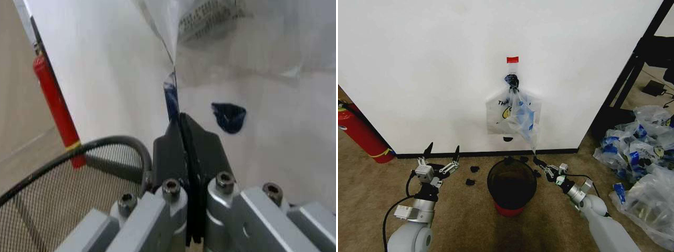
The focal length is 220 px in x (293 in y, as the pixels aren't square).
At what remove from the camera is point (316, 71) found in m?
0.288

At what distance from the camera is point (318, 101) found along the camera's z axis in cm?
30.1

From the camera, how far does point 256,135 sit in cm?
38.1

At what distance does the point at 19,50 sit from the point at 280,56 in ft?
7.152

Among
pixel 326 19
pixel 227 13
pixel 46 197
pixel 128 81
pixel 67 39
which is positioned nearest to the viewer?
pixel 326 19

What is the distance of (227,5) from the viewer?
0.323 metres

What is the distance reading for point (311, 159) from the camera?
1.103 feet

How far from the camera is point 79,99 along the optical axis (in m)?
0.817

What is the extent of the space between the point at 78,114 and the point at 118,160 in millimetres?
252

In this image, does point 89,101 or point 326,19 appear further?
point 89,101

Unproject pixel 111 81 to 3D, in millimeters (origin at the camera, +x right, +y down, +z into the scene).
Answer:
(-166, -97, 622)

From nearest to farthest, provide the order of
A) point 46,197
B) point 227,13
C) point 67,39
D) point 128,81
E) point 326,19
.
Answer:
point 326,19
point 227,13
point 128,81
point 67,39
point 46,197

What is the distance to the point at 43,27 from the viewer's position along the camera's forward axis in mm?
797

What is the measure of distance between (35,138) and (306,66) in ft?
7.080

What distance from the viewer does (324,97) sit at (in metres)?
0.296

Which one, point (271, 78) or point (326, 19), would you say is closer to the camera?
point (326, 19)

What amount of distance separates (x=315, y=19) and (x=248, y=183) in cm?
24.4

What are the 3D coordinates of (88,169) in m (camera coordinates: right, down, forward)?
(-0.362, 0.147, 0.961)

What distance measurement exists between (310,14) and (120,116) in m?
0.509

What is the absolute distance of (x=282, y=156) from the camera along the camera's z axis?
1.198ft

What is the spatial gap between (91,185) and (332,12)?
80.5 centimetres

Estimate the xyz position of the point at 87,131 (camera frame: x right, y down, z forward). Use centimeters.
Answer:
(-33.4, 1.7, 87.4)

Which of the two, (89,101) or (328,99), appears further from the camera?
(89,101)
